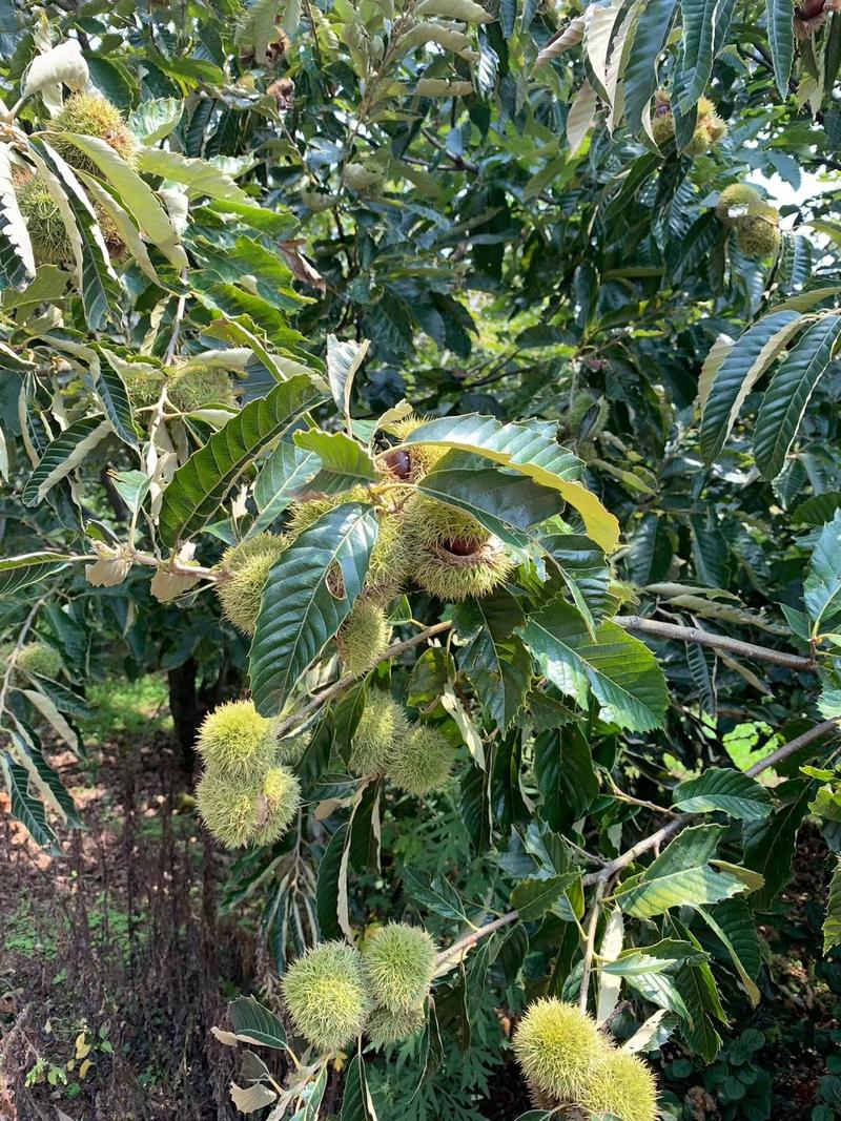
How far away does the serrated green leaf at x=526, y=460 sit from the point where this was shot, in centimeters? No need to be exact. 66 centimeters.
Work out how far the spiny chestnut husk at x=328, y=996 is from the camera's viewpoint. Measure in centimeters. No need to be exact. 78 centimeters.
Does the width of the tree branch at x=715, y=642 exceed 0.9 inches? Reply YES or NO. NO.
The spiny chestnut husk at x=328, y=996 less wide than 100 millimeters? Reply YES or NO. YES.
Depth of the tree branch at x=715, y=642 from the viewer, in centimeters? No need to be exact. 92 centimeters.
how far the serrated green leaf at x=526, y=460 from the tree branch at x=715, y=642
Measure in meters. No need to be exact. 0.35 meters.
